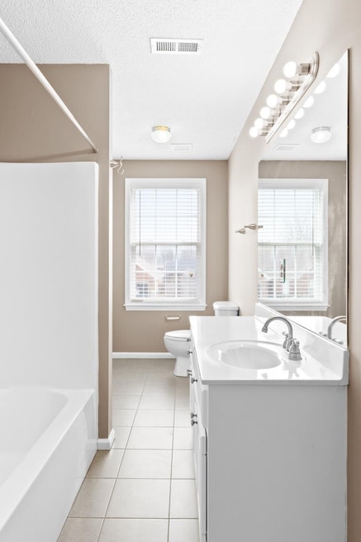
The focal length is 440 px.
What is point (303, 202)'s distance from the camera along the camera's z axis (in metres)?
2.20

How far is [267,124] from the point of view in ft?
9.06

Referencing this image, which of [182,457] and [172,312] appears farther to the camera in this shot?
[172,312]

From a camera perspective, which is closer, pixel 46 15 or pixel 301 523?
pixel 301 523

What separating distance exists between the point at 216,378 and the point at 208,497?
1.40 feet

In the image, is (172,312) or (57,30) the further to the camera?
(172,312)

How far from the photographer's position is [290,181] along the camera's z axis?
2.40 m

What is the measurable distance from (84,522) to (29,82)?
2517 millimetres

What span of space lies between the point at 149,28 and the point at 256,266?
1756 mm

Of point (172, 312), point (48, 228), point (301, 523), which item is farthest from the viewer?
point (172, 312)

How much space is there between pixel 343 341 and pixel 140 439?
1823 mm

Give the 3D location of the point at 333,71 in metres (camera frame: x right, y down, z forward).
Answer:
(0.59, -0.77, 1.72)

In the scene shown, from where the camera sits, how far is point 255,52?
105 inches

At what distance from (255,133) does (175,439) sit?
214 centimetres

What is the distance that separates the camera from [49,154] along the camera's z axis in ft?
9.03

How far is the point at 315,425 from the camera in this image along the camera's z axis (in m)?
1.60

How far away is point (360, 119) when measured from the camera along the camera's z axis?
1502mm

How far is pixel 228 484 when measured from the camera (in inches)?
62.4

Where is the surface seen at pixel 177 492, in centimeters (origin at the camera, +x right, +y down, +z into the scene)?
(-2, 116, 233)

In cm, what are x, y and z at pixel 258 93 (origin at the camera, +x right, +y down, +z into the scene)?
(58, -132, 329)

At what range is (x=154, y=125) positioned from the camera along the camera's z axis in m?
4.05

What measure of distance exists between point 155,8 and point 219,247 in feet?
11.1

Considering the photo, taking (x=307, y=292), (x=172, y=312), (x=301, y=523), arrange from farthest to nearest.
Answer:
1. (x=172, y=312)
2. (x=307, y=292)
3. (x=301, y=523)
